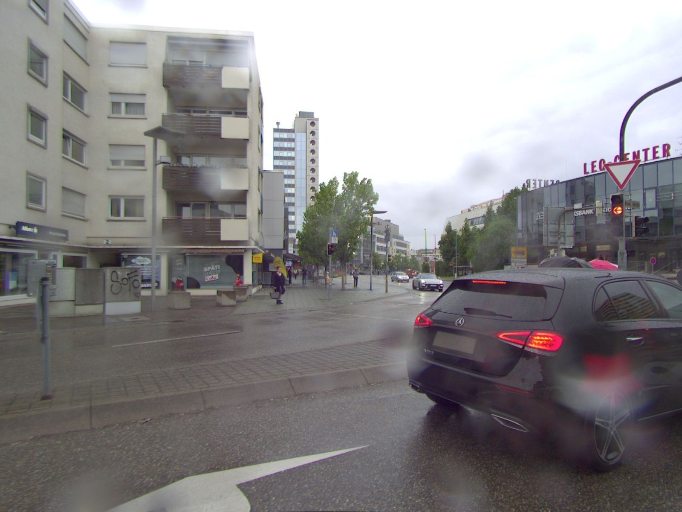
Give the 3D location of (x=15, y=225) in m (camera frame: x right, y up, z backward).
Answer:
(-12.91, 1.16, -16.32)

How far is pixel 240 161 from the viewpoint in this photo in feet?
77.1

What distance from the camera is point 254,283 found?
28.4 meters

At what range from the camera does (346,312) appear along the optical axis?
1301cm

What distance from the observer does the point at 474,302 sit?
350 centimetres

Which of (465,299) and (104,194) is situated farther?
(104,194)

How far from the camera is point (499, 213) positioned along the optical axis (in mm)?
76504

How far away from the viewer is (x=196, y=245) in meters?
22.2

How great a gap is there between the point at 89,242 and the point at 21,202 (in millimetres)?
6007

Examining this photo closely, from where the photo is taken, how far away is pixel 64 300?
12641mm

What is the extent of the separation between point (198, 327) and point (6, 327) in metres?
13.9

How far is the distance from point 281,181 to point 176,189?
1081 centimetres

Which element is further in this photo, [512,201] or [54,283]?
[512,201]

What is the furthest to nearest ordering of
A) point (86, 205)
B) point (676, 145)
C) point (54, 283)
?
point (86, 205)
point (54, 283)
point (676, 145)

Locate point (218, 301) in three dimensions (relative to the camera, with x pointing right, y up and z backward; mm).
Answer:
(-4648, -1658, -15697)

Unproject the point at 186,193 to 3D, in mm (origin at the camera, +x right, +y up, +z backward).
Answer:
(-9267, 3612, -24814)

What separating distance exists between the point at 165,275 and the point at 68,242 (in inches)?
194

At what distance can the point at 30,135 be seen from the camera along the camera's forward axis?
17746 millimetres

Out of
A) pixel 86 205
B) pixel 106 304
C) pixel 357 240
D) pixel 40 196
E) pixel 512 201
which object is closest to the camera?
pixel 106 304

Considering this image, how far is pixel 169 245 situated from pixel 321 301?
1092cm

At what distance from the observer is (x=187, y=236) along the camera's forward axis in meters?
23.4

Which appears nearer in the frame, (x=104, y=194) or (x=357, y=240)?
(x=104, y=194)

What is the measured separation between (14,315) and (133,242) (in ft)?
39.5
